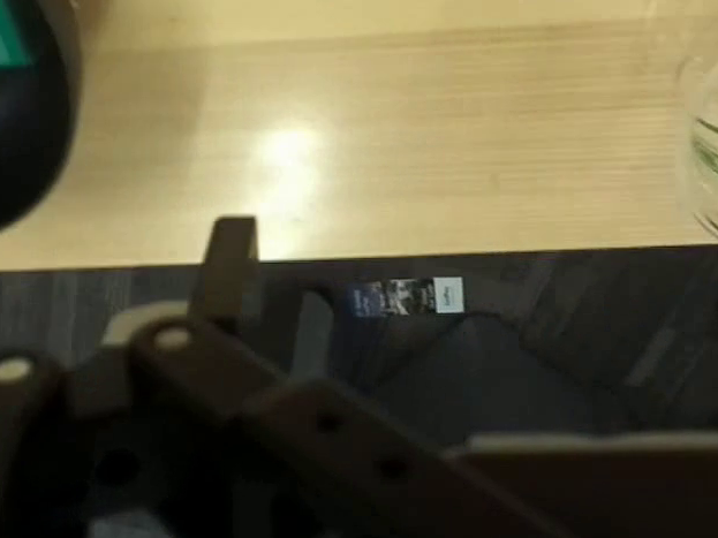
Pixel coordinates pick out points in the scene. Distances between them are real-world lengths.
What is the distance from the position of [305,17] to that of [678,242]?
0.706 ft

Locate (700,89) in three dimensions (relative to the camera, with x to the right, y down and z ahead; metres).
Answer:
(0.151, -0.080, 0.368)

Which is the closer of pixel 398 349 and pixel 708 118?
pixel 708 118

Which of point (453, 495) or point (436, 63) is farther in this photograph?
point (436, 63)

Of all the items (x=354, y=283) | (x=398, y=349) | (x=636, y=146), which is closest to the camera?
(x=636, y=146)

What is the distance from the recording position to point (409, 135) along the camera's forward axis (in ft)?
1.281

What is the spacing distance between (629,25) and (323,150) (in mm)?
148

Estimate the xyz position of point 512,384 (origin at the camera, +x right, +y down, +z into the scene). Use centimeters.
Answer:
(27.4, 20.5, 152.6)

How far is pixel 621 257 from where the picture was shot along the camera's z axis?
5.077 ft

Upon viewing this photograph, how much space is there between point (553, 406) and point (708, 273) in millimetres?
376

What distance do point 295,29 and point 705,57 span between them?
17.8 centimetres

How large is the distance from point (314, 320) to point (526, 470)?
1436mm

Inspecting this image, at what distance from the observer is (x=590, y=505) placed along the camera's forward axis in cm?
9.0

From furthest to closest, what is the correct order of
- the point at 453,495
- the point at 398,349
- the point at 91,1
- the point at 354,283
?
the point at 398,349 → the point at 354,283 → the point at 91,1 → the point at 453,495

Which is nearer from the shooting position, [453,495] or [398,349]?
[453,495]

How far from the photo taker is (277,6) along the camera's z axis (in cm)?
35.4

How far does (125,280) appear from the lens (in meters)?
1.632

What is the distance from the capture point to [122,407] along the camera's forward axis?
109mm

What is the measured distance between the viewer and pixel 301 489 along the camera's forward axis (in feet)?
0.293

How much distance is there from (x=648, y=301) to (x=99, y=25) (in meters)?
1.416

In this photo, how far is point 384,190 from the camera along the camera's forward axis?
41.1 cm

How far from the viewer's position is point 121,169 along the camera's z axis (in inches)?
16.21

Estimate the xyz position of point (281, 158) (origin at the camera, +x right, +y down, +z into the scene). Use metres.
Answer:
(-0.037, -0.053, 0.403)
